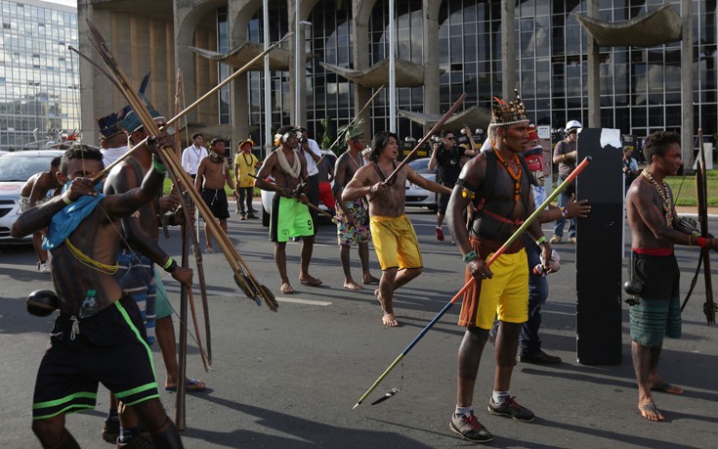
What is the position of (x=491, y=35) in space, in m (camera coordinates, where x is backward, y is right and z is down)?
(-45.28, 7.20, -10.22)

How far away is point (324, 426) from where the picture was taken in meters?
5.16

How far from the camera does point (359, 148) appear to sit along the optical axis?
32.9 ft

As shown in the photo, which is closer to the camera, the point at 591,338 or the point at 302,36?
the point at 591,338

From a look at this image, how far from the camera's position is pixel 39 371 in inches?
150

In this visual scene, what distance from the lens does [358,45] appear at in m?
44.0

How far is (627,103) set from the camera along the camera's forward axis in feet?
142

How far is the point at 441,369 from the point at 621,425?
64.9 inches

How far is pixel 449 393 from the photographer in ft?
19.0

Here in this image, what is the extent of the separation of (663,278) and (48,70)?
212 feet

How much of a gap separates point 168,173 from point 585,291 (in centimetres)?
361

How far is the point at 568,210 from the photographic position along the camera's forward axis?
5.40 meters

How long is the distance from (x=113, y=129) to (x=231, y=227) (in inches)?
472

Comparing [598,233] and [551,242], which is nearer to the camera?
[598,233]

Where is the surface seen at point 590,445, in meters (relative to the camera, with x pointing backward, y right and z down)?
(-4.77, 1.32, 1.26)

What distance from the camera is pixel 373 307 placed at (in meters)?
8.84

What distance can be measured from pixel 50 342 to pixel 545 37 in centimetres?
4314

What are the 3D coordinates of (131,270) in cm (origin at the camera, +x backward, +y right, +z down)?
(-509, -139, 28)

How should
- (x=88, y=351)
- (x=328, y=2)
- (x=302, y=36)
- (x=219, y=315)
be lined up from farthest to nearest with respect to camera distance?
(x=328, y=2) → (x=302, y=36) → (x=219, y=315) → (x=88, y=351)

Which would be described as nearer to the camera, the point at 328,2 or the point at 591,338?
the point at 591,338

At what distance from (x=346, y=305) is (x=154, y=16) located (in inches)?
2191

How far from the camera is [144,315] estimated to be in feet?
16.5

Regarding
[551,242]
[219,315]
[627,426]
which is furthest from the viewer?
[551,242]
